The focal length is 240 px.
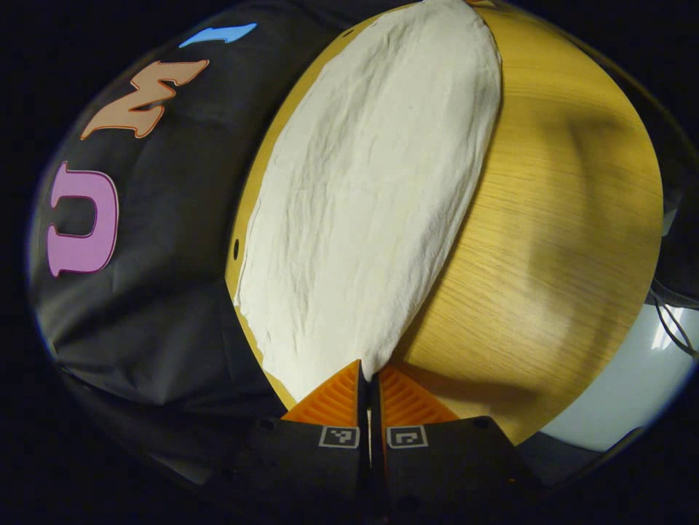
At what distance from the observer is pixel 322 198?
0.20 meters

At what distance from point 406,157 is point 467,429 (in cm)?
16.3

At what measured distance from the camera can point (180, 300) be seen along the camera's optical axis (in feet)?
1.74

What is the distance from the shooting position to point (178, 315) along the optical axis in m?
0.52

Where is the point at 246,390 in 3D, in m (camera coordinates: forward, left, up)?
(0.609, 0.354, -0.472)

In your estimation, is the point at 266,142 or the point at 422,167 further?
the point at 266,142

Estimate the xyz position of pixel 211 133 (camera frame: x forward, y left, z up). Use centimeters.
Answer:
(44.8, 37.9, 38.8)

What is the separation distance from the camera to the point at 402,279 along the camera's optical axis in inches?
4.82

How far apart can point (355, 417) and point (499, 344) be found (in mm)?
75

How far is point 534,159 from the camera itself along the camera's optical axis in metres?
0.07

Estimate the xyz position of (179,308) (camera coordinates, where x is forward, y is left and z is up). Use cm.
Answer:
(52.8, 49.4, -14.5)

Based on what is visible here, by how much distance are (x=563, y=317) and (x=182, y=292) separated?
29.22 inches

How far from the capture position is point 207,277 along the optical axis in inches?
23.68

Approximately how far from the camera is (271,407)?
0.56 meters

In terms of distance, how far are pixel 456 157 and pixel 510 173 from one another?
0.097ft

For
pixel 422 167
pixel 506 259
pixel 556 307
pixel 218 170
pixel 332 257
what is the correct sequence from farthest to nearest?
pixel 218 170 > pixel 332 257 > pixel 422 167 > pixel 506 259 > pixel 556 307

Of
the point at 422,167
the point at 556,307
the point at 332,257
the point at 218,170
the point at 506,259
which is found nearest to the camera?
the point at 556,307

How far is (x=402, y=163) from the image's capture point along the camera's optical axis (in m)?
0.14

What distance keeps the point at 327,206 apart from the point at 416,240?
0.10m

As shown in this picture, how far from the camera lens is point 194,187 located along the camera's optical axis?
489 millimetres

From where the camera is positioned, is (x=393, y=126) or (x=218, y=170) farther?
(x=218, y=170)

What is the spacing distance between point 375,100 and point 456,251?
169 millimetres
